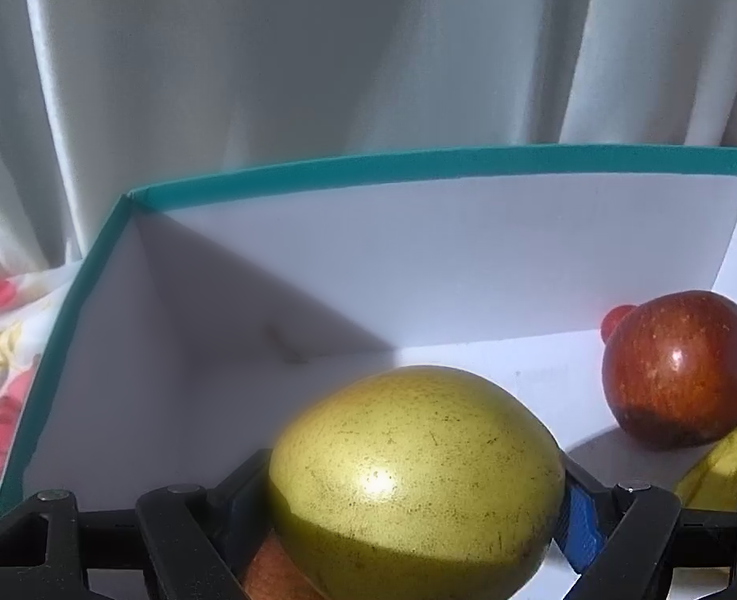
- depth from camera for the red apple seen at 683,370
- 201 millimeters.
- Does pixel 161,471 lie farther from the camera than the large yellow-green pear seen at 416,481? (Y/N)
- Y.
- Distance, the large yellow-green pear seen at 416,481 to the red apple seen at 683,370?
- 148 millimeters.
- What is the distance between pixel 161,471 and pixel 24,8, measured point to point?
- 254 millimeters.
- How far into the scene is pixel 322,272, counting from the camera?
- 263 millimeters.
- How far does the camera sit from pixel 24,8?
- 257 millimeters.
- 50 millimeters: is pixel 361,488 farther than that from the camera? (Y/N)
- Y.
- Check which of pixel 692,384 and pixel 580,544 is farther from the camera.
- Pixel 692,384.
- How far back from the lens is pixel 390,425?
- 108 millimeters.
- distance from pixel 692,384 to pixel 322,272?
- 162 millimeters.
